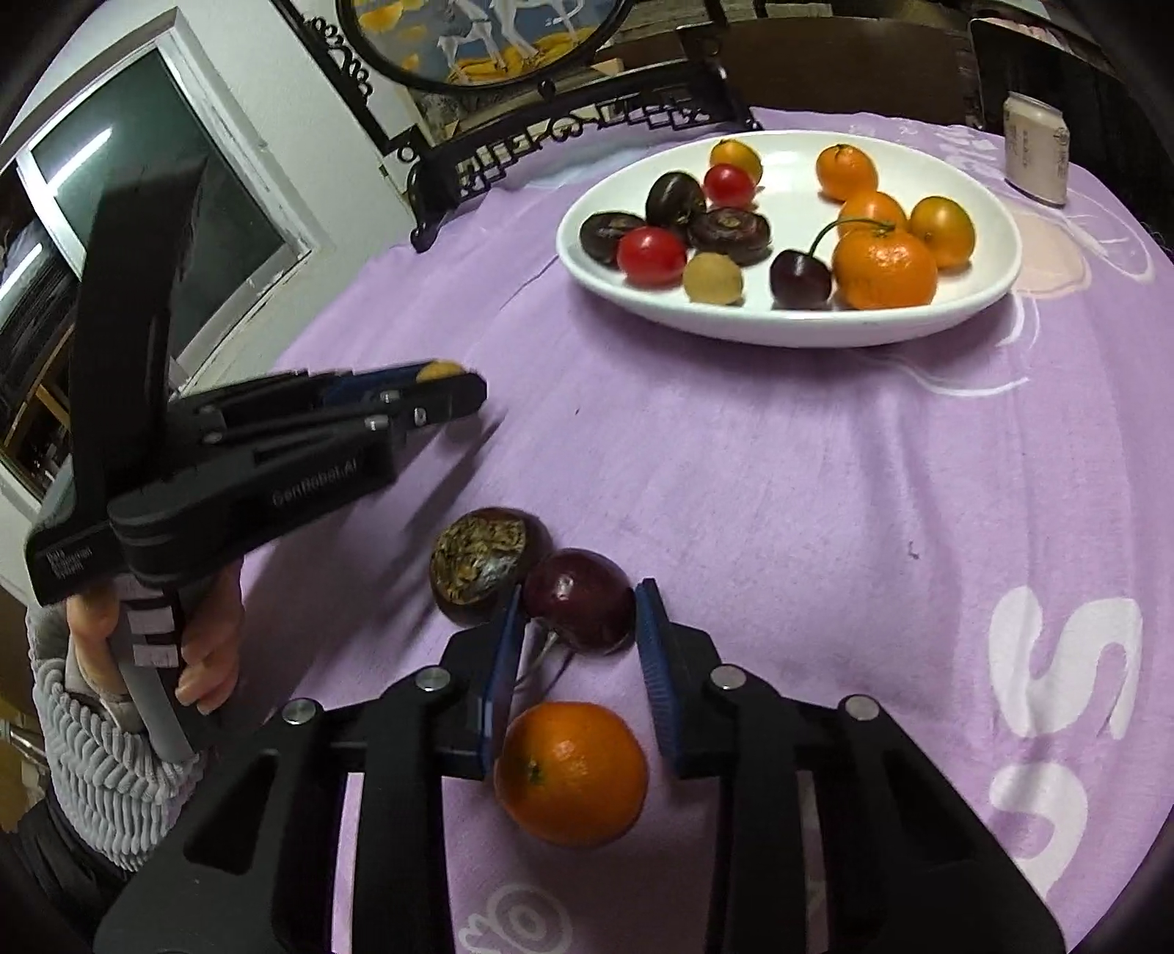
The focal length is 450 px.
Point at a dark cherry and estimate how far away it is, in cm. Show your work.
Position in the image: (577, 591)
Edges: (556, 633), (612, 562)
Apparent size = sqrt((612 - 556)**2 + (633 - 562)**2) = 90 px
Actual size ~ 2.4 cm
Distance from the camera = focal length * actual size / apparent size = 450 * 2.4 / 90 = 12.0 cm
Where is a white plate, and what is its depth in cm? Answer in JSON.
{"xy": [789, 200], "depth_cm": 22.3}
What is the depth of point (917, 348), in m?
0.138
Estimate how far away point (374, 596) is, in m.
0.169
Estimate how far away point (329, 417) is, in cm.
11.5
